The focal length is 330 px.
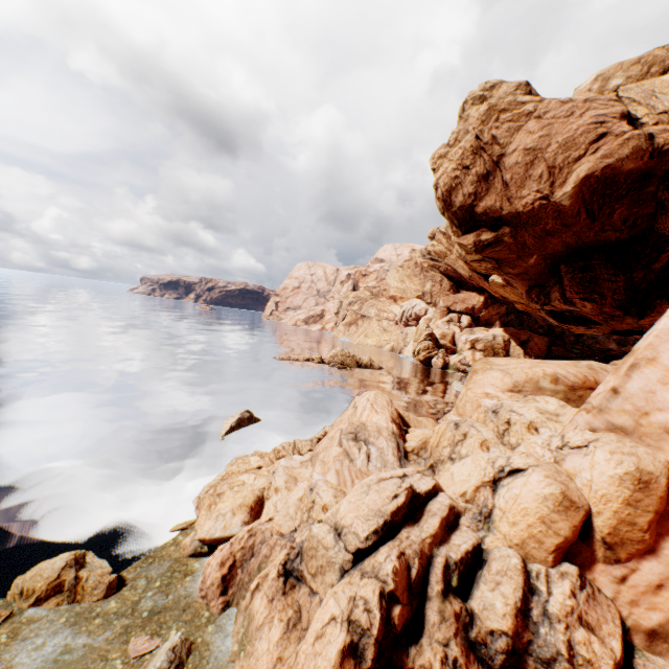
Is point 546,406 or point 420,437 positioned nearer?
point 546,406

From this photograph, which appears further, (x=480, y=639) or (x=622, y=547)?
(x=622, y=547)

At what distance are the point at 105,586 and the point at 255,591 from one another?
4.99 m

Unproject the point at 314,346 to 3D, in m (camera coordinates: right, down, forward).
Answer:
(-4.31, 2.54, 70.69)

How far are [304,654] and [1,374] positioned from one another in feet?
109

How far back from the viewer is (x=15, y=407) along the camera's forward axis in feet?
68.6

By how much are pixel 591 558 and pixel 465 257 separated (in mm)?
41270

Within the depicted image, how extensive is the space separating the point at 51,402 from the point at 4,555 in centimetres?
1495

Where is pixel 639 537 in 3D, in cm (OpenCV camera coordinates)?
(593, 396, 651)

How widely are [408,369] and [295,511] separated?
1973 inches

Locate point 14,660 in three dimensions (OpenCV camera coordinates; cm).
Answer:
(-691, 702, 721)

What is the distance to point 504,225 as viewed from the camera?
3509cm

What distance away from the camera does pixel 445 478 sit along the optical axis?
29.2 ft

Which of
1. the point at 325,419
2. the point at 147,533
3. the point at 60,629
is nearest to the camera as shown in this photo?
the point at 60,629

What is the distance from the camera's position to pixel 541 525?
674 cm

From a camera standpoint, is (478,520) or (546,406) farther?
(546,406)

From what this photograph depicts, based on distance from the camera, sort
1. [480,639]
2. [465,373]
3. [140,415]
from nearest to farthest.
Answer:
[480,639] → [140,415] → [465,373]

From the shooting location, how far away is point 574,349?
6975cm

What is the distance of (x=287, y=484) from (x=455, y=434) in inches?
210

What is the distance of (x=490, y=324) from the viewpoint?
243 feet

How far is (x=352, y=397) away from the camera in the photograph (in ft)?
112

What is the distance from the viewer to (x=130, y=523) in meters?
12.4

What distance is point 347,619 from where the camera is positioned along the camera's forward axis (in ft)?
19.1
